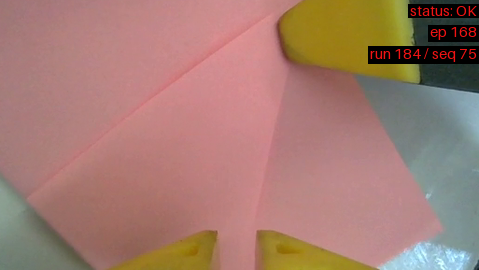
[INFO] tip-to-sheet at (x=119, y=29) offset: 0.033 m left / 0.049 m up / 0.031 m forward
